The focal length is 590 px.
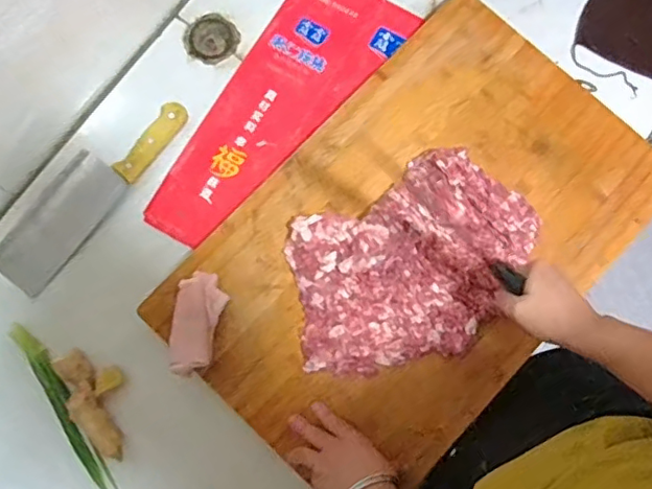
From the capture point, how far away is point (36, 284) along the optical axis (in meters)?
0.743

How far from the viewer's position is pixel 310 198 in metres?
0.714

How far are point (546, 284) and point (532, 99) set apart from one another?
0.279 meters

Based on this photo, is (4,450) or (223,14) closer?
(4,450)

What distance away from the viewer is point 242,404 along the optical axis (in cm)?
67.8

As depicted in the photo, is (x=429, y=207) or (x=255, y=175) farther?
(x=255, y=175)

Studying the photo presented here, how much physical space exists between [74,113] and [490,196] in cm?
53.5

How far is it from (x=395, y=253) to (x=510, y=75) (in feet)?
0.897

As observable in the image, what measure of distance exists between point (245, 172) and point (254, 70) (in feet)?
0.453

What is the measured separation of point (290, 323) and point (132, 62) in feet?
1.380

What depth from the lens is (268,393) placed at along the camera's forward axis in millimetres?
679

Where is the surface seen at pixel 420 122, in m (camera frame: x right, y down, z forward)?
(0.118, -0.150, 0.720)

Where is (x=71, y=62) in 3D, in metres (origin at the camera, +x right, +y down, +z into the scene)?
(-0.308, -0.224, 0.786)

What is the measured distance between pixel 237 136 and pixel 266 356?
281mm

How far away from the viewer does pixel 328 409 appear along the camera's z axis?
0.653m

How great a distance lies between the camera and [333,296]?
2.210ft

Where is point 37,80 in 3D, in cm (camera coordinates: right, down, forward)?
(-33.7, -19.3, 76.3)

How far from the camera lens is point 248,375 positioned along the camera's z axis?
0.683 metres

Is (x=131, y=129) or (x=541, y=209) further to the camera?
(x=131, y=129)

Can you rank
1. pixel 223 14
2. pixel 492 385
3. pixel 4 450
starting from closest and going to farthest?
1. pixel 492 385
2. pixel 4 450
3. pixel 223 14

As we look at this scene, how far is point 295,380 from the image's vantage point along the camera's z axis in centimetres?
67.5

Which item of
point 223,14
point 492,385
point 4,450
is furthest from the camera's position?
point 223,14

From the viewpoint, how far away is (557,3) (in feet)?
2.530
